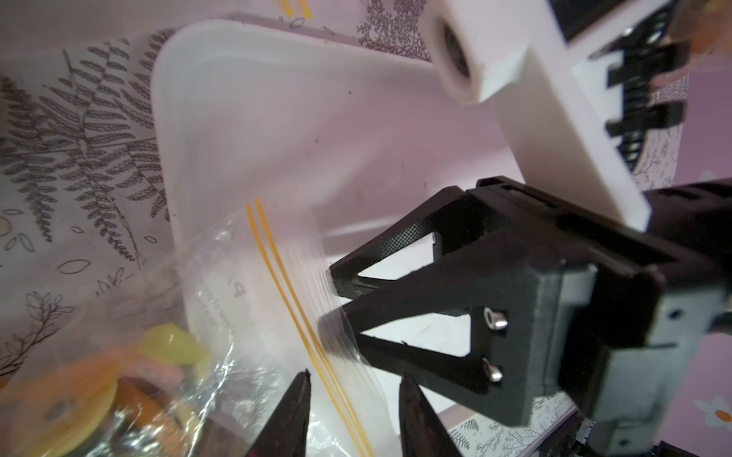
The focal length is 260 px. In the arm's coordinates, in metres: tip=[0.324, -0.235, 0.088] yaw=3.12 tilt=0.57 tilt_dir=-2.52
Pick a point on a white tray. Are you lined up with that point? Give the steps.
White tray: pixel (270, 103)
Spot straight below the gripper: (305, 310)
Gap right in the image ≈ -0.015 m
Gap up in the image ≈ 0.110 m
Image right, in the arm's axes = (cos(yaw), sin(yaw)) = (cos(3.12), sin(3.12)) = (-1.000, 0.022)
Image up, in the arm's axes = (-sin(yaw), cos(yaw)) = (-0.022, -1.000)
Move = gap right × image right + gap up × image up = -0.015 × (-1.000, 0.022) + 0.110 × (-0.022, -1.000) = (0.013, -0.110) m
Goal = tip + move = (0.324, -0.235) + (0.013, -0.110) = (0.337, -0.345) m
Length of the move = √(0.013² + (-0.110)²) = 0.111 m
Lined up (within 0.02 m)? 0.111 ≥ 0.02, so no
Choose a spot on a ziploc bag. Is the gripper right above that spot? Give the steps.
Ziploc bag: pixel (169, 368)
Spot straight below the gripper: (305, 310)
Gap right in the image ≈ -0.070 m
Gap up in the image ≈ -0.015 m
Image right, in the arm's axes = (cos(yaw), sin(yaw)) = (cos(3.12), sin(3.12)) = (-1.000, 0.022)
Image up, in the arm's axes = (-sin(yaw), cos(yaw)) = (-0.022, -1.000)
Move = gap right × image right + gap up × image up = -0.070 × (-1.000, 0.022) + (-0.015) × (-0.022, -1.000) = (0.070, 0.013) m
Goal = tip + move = (0.324, -0.235) + (0.070, 0.013) = (0.394, -0.222) m
Length of the move = √(0.070² + 0.013²) = 0.071 m
Lined up (within 0.02 m)? 0.071 ≥ 0.02, so no
